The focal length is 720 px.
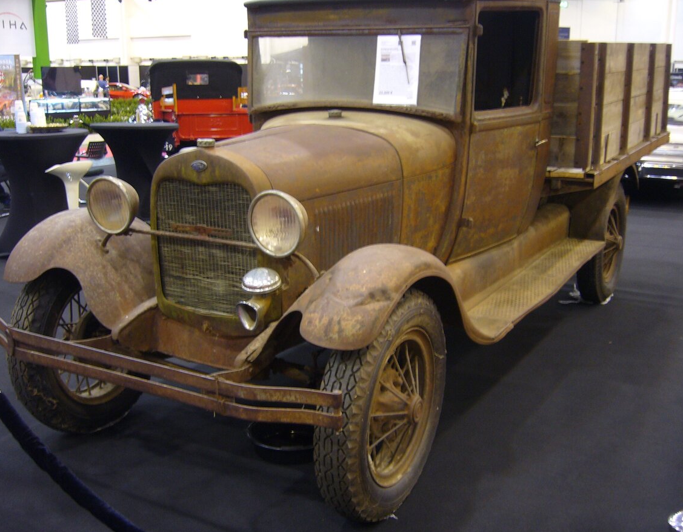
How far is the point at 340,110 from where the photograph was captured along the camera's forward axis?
3450 mm

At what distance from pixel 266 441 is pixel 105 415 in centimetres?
80

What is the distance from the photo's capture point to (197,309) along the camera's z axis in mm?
2842

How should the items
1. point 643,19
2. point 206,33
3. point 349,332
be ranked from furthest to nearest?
point 206,33 → point 643,19 → point 349,332

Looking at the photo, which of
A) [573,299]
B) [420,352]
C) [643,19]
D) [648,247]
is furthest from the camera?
[643,19]

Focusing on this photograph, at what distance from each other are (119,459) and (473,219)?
2.02 m

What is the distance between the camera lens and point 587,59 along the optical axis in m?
4.06

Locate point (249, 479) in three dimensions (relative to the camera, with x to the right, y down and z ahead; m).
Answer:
(-0.37, 0.86, 2.92)

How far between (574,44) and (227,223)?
2.45 m

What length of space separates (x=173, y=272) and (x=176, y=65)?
9735 mm

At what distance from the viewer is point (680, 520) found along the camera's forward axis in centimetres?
147

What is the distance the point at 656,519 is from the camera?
2663mm

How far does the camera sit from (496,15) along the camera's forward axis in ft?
12.8

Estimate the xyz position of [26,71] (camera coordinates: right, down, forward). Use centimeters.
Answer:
(-778, -479, 1775)

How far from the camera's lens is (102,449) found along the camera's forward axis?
124 inches

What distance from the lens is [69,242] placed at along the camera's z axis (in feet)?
9.91

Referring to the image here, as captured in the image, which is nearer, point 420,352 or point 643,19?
point 420,352

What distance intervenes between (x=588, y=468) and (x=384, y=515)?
97 cm

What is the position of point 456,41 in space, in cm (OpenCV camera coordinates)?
(52, -102, 329)

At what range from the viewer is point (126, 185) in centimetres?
285

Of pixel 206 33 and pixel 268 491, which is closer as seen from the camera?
pixel 268 491

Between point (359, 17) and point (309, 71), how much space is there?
0.36 m
